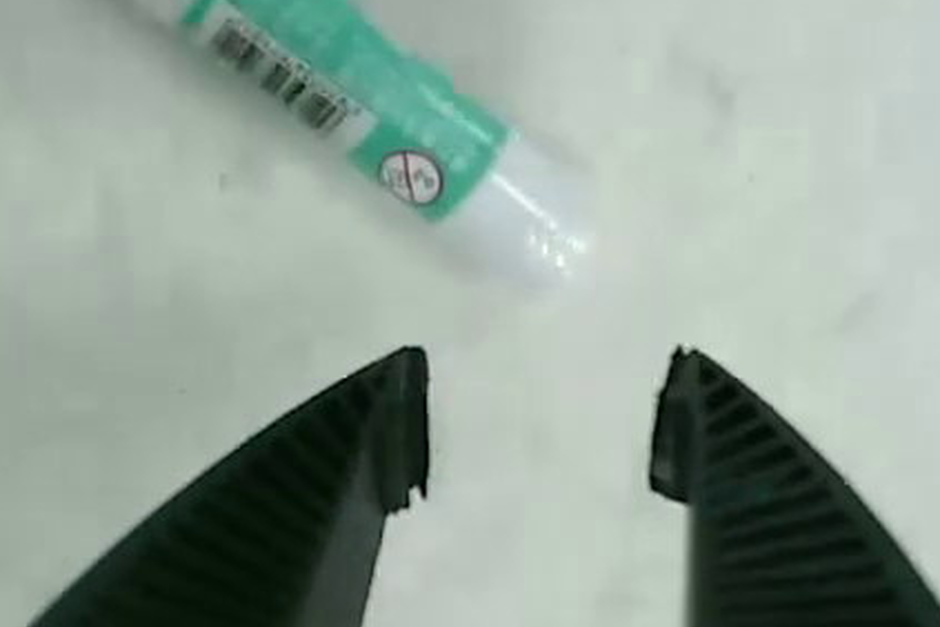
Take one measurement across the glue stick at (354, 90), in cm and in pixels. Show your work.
Real span ≈ 1.8 cm
Edge pixels: (319, 137), (390, 44)
Span in the image = sqrt((390 - 319)^2 + (137 - 44)^2) = 117 px
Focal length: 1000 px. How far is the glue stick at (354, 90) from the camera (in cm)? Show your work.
Depth = focal length * real span / span in the image = 1000 * 1.8 / 117 = 15.4 cm
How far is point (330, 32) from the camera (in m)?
0.151
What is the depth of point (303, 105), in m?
0.153
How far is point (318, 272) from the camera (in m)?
0.166
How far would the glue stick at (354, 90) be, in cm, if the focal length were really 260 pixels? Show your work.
Depth = focal length * real span / span in the image = 260 * 1.8 / 117 = 4.0 cm
